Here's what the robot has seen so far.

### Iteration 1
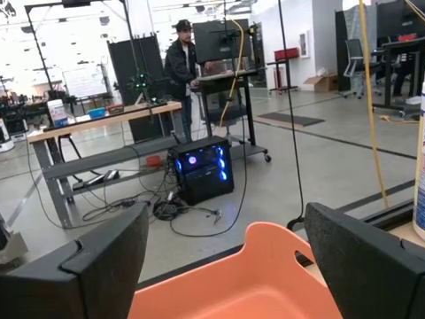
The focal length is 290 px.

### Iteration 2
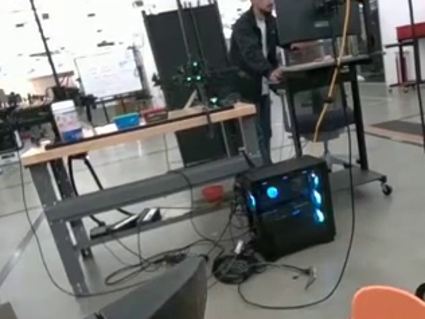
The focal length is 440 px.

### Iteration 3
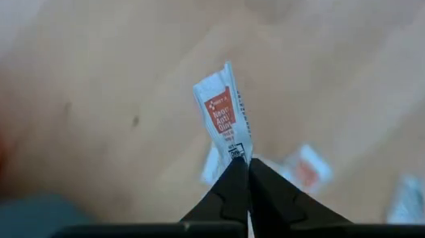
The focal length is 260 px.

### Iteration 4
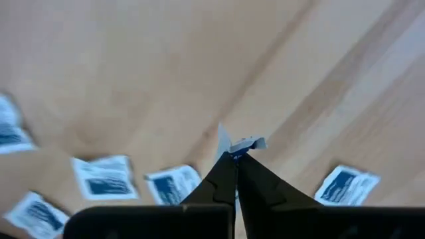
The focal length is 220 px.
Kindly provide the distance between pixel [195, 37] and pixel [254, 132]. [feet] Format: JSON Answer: {"answer_ft": 0.3}
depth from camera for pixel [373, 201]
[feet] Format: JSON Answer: {"answer_ft": 0.7}
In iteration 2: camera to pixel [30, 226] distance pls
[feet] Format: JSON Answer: {"answer_ft": 10.5}
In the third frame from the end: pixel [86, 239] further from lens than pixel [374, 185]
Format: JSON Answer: {"answer": false}
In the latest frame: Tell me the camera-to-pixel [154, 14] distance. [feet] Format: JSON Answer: {"answer_ft": 0.5}
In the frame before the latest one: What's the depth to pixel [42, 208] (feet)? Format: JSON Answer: {"answer_ft": 0.5}
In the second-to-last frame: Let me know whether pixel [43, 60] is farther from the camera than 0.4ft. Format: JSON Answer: {"answer": true}
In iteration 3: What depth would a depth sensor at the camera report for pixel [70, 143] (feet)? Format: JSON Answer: {"answer_ft": 0.6}
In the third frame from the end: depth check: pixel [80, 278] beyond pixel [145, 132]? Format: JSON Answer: {"answer": true}
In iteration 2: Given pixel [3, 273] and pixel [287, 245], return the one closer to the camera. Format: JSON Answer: {"answer": "pixel [287, 245]"}
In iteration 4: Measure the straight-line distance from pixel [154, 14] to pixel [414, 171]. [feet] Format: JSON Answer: {"answer_ft": 0.8}
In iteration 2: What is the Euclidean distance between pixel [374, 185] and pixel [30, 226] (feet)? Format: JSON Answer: {"answer_ft": 7.7}
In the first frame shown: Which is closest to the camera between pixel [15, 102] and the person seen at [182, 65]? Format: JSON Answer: {"answer": "person seen at [182, 65]"}
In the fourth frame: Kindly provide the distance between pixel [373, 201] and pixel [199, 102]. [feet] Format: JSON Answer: {"answer_ft": 0.6}
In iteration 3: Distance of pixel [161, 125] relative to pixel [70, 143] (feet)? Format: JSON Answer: {"answer_ft": 0.2}
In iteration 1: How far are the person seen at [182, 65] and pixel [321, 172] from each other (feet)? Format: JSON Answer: {"answer_ft": 4.8}
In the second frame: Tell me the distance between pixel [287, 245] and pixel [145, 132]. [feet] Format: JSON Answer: {"answer_ft": 2.8}
